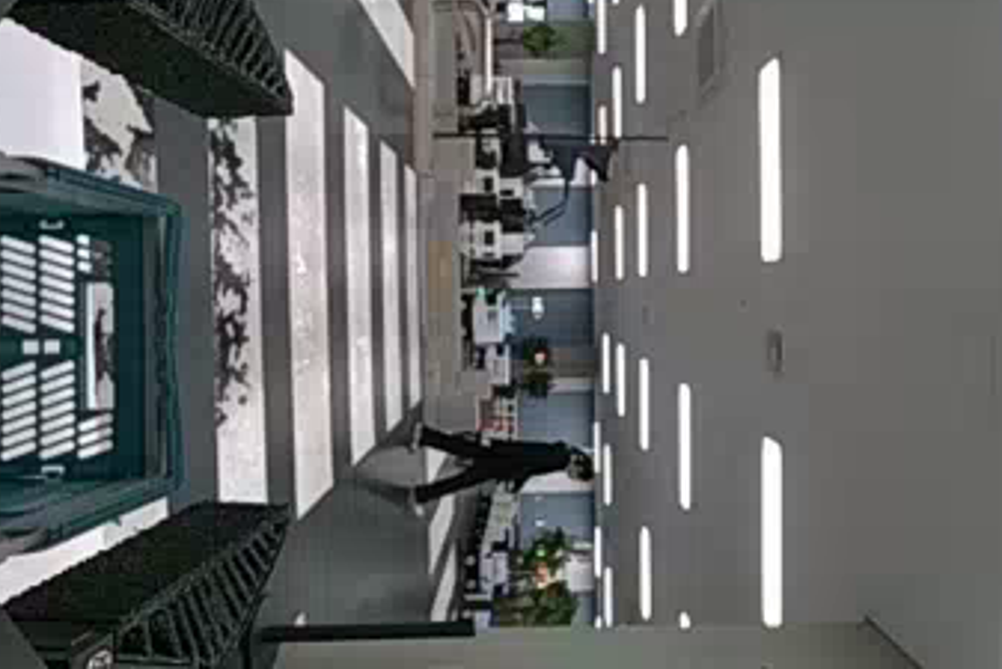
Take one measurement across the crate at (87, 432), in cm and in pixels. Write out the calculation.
Actual span ≈ 20.5 cm
Edge pixels: (82, 530), (93, 177)
Span in pixels = √((93 − 82)² + (530 − 177)²) = 353 px
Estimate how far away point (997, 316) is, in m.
2.143
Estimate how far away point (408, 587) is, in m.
5.620
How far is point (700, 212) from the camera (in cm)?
591.5
